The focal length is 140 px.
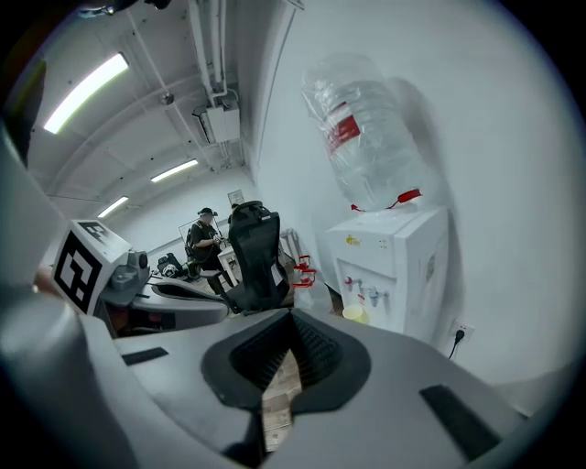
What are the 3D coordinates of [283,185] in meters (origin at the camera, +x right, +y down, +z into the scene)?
(-0.132, -0.617, 1.589)

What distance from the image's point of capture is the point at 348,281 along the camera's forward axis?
16.17 inches

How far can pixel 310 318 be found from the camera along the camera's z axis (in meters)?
0.087

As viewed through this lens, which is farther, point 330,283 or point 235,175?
point 235,175

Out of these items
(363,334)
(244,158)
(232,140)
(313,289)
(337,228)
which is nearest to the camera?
(363,334)

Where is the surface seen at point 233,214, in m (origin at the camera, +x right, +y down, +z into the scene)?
(-0.366, -0.136, 0.794)

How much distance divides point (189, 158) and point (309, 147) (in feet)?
10.888

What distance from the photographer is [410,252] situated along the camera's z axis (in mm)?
217

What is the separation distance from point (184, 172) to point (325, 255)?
159.77 inches

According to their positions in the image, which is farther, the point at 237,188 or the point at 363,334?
the point at 237,188

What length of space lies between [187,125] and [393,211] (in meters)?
2.787

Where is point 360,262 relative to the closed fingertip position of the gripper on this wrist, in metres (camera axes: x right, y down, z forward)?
(0.183, 0.014, 0.241)

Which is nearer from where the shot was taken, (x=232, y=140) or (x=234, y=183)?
(x=232, y=140)

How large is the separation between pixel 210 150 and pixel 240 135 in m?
1.020

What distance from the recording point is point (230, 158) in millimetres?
3188

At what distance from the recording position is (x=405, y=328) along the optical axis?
0.254m

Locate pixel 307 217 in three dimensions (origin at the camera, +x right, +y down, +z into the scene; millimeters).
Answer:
(121, -187, 1301)

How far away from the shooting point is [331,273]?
1.213 meters

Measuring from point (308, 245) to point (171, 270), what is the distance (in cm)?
341.8

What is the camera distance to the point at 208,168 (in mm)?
3274

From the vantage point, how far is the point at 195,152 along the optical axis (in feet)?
8.268

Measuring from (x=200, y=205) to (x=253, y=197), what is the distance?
4.937 ft

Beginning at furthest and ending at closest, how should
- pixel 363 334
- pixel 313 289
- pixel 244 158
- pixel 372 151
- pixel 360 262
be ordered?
pixel 244 158, pixel 313 289, pixel 360 262, pixel 372 151, pixel 363 334

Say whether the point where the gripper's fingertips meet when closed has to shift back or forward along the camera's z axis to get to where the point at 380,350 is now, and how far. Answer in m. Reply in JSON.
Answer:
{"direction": "back", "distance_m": 0.059}

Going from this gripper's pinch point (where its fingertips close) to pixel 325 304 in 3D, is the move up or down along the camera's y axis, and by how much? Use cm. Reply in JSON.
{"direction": "down", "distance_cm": 36.0}

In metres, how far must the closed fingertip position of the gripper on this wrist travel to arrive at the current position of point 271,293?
0.897

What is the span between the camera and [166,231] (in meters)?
3.106
